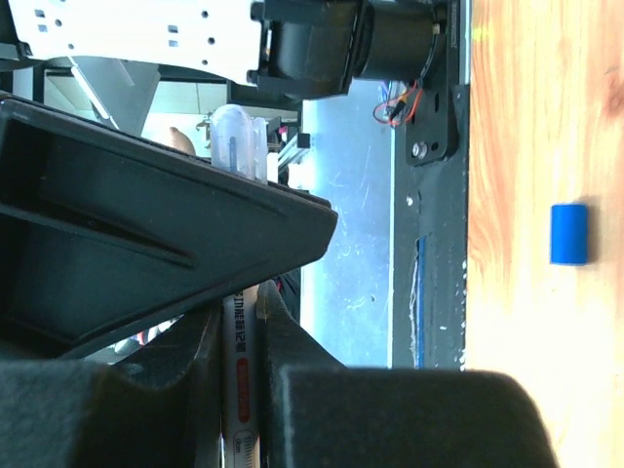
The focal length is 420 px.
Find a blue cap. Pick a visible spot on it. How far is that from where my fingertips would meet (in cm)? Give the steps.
Where the fingertips would meet: pixel (245, 286), depth ≈ 14.9 cm
Blue cap: pixel (568, 214), depth ≈ 20.6 cm
Ahead = object depth − fingertip depth = 20.6 − 14.9 = 5.7 cm
Right of the fingertips ≈ 15.8 cm
Down from the fingertips ≈ -2.8 cm
Straight-line distance = √(ahead² + right² + down²) = √(5.7² + 15.8² + (-2.8)²) = 17.0 cm
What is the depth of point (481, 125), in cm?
29.5
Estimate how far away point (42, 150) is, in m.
0.099
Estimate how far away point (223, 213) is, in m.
0.104
